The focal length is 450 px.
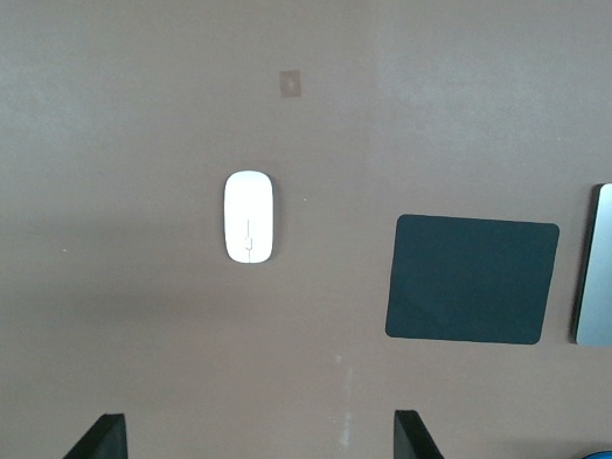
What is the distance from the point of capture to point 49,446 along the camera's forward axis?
0.610 meters

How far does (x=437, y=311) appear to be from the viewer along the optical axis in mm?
595

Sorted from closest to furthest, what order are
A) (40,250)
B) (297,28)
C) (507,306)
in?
1. (297,28)
2. (40,250)
3. (507,306)

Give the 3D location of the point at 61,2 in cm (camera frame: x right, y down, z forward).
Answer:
(-27.6, -25.5, 50.8)

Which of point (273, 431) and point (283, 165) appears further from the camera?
point (273, 431)

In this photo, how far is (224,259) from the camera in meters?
0.571

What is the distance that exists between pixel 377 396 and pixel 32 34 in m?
0.620

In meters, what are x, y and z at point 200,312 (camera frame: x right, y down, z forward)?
(-0.138, 0.108, 0.583)

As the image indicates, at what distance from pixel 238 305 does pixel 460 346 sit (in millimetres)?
301

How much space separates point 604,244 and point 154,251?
1.877ft

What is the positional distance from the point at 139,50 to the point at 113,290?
294 mm

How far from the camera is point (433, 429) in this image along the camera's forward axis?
0.628 m

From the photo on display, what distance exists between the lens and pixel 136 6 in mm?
512

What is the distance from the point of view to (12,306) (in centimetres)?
57.0

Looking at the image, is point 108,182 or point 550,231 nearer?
point 108,182

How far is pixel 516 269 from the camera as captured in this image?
1.932 feet

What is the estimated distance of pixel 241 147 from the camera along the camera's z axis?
54.7 cm

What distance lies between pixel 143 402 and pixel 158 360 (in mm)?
68

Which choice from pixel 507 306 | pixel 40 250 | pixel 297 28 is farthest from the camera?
pixel 507 306

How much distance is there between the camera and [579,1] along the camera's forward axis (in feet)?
1.745

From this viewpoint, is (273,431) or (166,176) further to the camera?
(273,431)

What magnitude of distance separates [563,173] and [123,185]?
0.541 m

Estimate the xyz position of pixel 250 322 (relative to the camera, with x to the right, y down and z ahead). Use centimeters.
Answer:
(-7.3, 12.3, 58.8)
